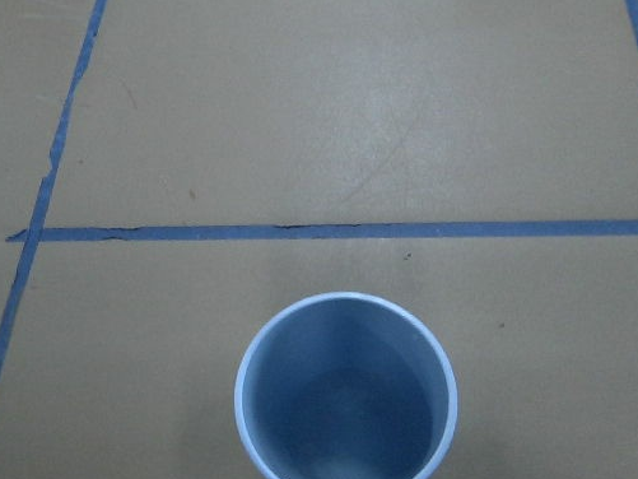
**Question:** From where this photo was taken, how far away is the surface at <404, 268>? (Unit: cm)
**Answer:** 34.4cm

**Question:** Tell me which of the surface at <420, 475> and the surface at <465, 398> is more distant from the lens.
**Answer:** the surface at <465, 398>

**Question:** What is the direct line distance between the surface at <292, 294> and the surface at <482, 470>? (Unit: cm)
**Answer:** 13.6cm

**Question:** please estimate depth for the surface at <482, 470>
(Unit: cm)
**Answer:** 29.0cm

